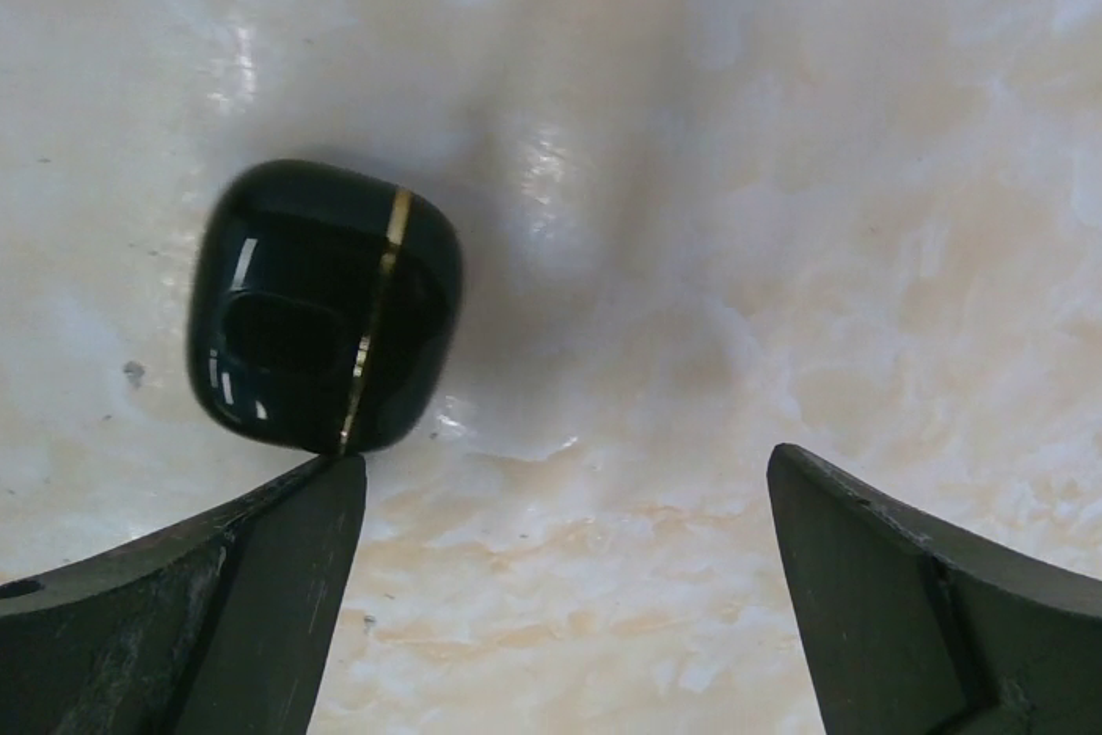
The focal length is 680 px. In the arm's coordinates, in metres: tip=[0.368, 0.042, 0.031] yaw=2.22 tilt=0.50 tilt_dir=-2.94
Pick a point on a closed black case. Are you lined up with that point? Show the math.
Closed black case: pixel (324, 327)
Going straight down, the gripper lands at: (553, 426)
Offset right in the image: about -0.044 m
Offset up in the image: about 0.038 m
Image right, in the arm's axes = (cos(yaw), sin(yaw)) = (cos(2.22), sin(2.22)) = (-0.605, 0.797)
Image up, in the arm's axes = (-sin(yaw), cos(yaw)) = (-0.797, -0.605)
Move = offset right * image right + offset up * image up = -0.044 * (-0.605, 0.797) + 0.038 * (-0.797, -0.605) = (-0.004, -0.058) m
Target = tip + move = (0.368, 0.042) + (-0.004, -0.058) = (0.364, -0.016) m
Length of the move = sqrt((-0.004)^2 + (-0.058)^2) = 0.058 m
Lined up (within 0.02 m)? 0.058 >= 0.02, so no
